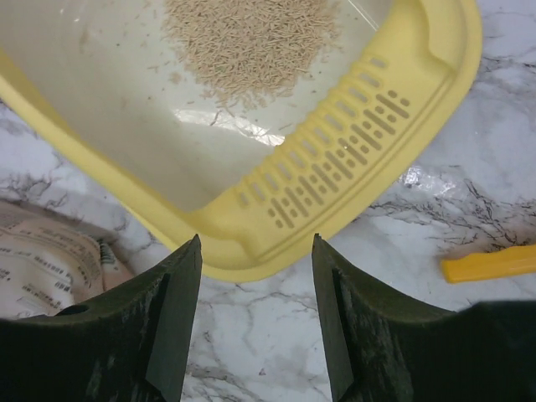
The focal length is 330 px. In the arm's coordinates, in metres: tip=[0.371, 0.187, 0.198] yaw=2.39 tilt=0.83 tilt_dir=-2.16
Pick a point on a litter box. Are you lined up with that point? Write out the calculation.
Litter box: pixel (261, 179)
Going straight down, the gripper lands at: (282, 224)
Offset right in the image ≈ -0.017 m
Offset up in the image ≈ 0.032 m
Image right, in the arm's axes = (cos(yaw), sin(yaw)) = (cos(2.39), sin(2.39)) = (-0.731, 0.683)
Image up, in the arm's axes = (-sin(yaw), cos(yaw)) = (-0.683, -0.731)
Move = offset right × image right + offset up × image up = -0.017 × (-0.731, 0.683) + 0.032 × (-0.683, -0.731) = (-0.009, -0.035) m
New position = tip + move = (0.371, 0.187) + (-0.009, -0.035) = (0.362, 0.152) m
Length of the move = √((-0.009)² + (-0.035)²) = 0.036 m
Lined up (within 0.02 m)? 0.036 ≥ 0.02, so no
